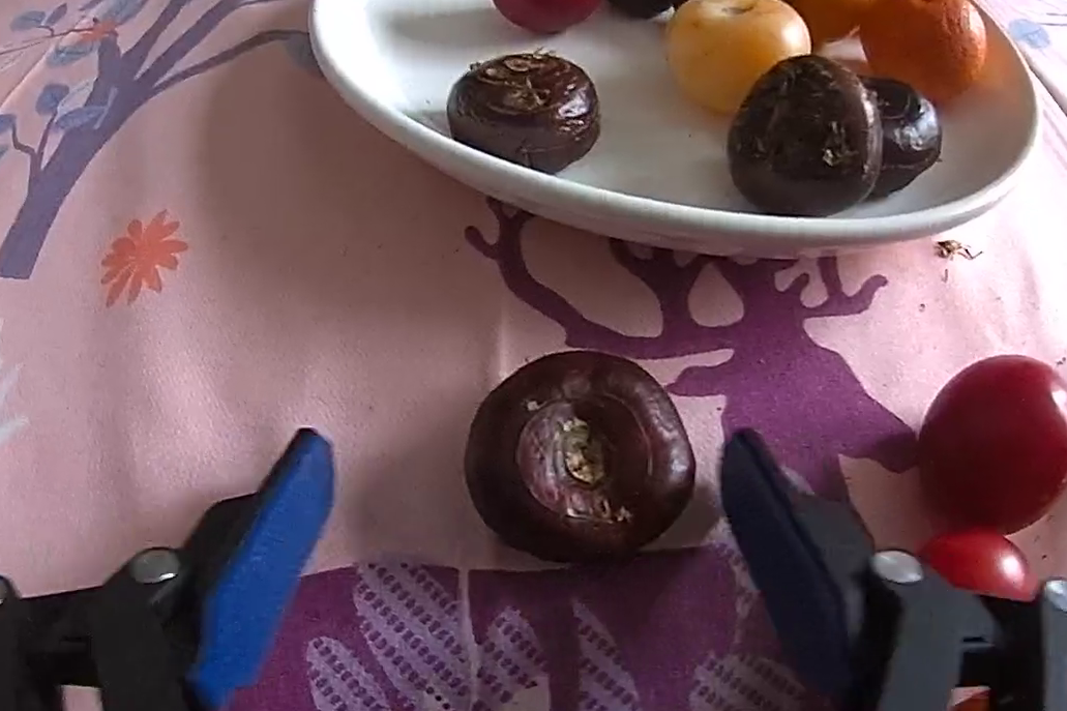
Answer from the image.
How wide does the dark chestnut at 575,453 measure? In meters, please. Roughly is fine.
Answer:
0.04 m
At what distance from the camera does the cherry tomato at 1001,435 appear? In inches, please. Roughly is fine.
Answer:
4 in
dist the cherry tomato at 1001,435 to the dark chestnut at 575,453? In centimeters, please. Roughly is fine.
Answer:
8 cm
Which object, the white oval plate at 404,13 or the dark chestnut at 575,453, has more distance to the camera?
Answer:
the white oval plate
